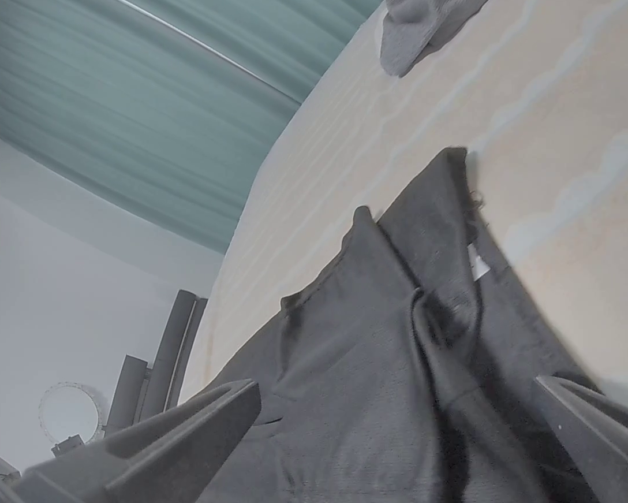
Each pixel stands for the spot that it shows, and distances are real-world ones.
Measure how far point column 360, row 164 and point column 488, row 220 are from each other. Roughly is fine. 20 cm
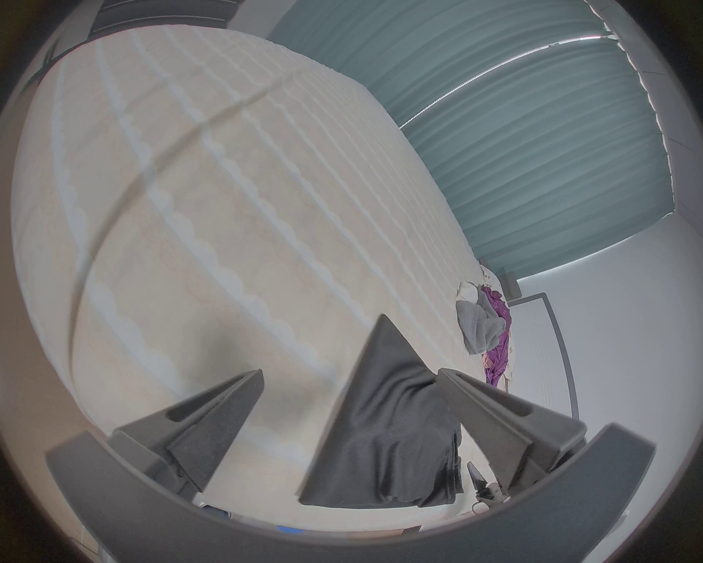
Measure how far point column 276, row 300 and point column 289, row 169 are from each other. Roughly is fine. 16 cm
